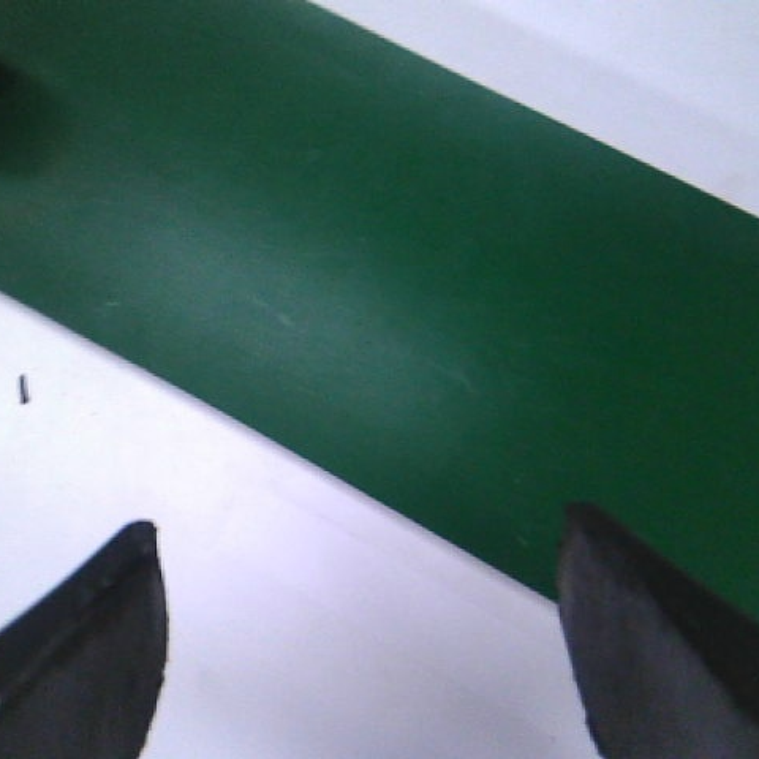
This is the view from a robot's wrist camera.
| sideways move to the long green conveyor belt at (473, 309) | 3.7 cm to the right |
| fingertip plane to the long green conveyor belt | 15.9 cm |
